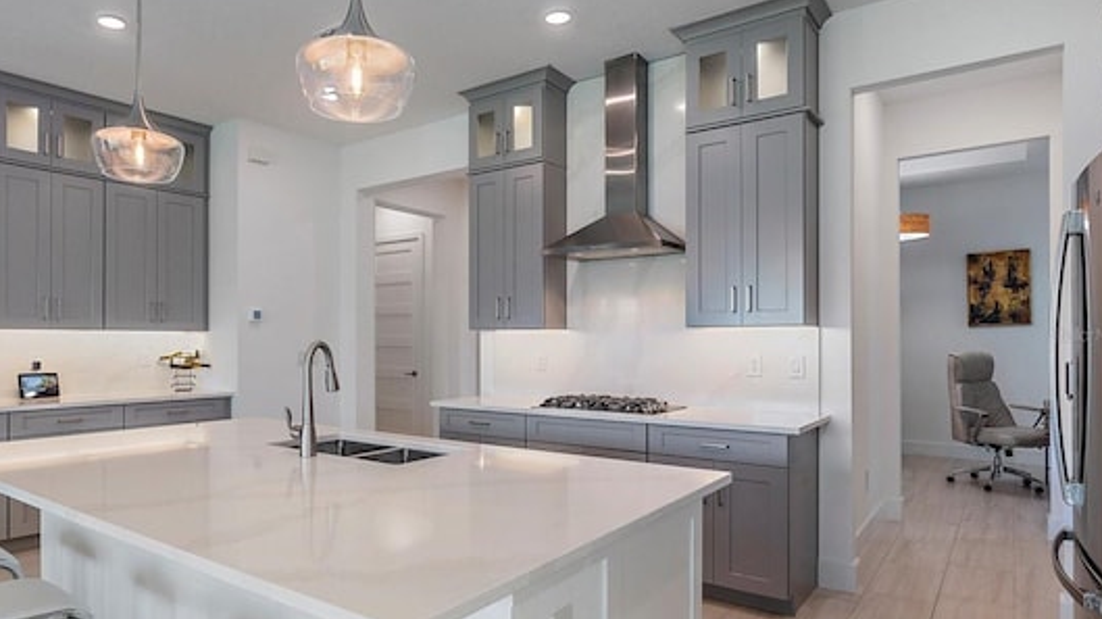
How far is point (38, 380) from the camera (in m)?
4.70
